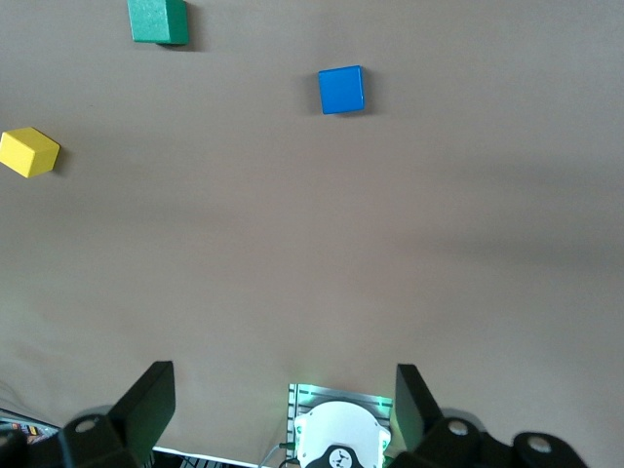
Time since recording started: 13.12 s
Which vertical way does the arm shift, in its camera's picture, to aim straight at the blue cube @ 341,90? Answer: up
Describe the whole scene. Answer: A few brightly coloured blocks sit spread out on a plain greyish-beige surface. Two black gripper fingers reach in from the bottom corners, and a white and metallic device with some greenish light is between them at the bottom edge.
Along the approach direction, how far is the blue cube @ 341,90 past the fingertips? Round it. Answer: approx. 12 in
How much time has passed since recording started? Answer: 13.12 s
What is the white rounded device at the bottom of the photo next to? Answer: It is next to the black gripper finger on the right.
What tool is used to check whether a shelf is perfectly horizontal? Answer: A spirit level
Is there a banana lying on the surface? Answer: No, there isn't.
